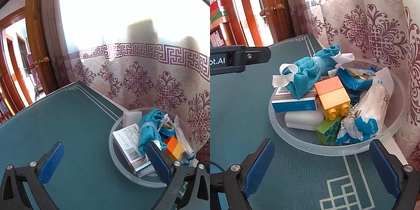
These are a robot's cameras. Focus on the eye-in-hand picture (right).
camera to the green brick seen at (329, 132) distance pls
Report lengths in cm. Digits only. 17
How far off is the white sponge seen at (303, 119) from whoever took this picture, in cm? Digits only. 19
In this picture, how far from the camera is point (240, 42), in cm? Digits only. 143
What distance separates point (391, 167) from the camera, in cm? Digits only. 7
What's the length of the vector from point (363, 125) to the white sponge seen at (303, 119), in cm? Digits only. 9
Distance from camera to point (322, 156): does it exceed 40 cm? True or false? False
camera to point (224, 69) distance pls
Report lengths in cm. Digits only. 9
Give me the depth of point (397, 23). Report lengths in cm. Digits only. 17
